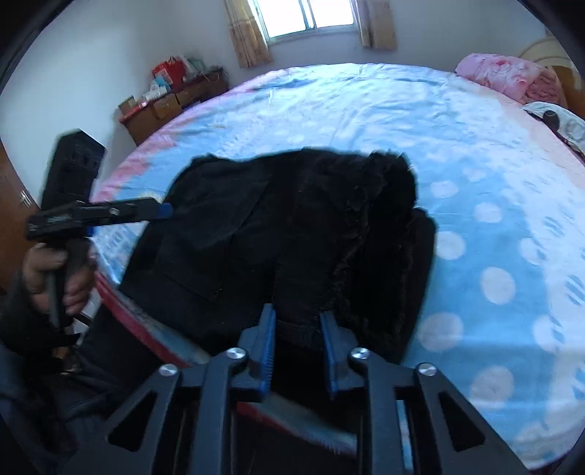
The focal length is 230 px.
Depth to the spot at pixel x=117, y=189, please.
457 millimetres
Can you tell how far the spot at pixel x=261, y=77 is from the camera?
1075 millimetres
Tell me if the spot at pixel x=397, y=105 is nearer to the camera than 900 millimetres. (Y/N)
Y
